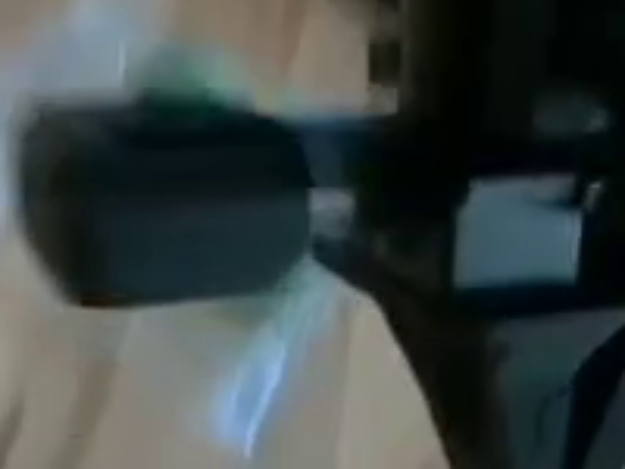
If I drew a straight line from the surface at (398, 373) to the surface at (29, 436), how long would it be?
16.4 cm
dist the surface at (151, 298) to the surface at (104, 92)?
30.3 cm
The surface at (151, 298) — depth?
12.4 cm
In this image, is the surface at (585, 32) over 30 cm away from the camera? Yes or no?
No
How far from the surface at (585, 32) is the surface at (420, 426)?
26.5 cm
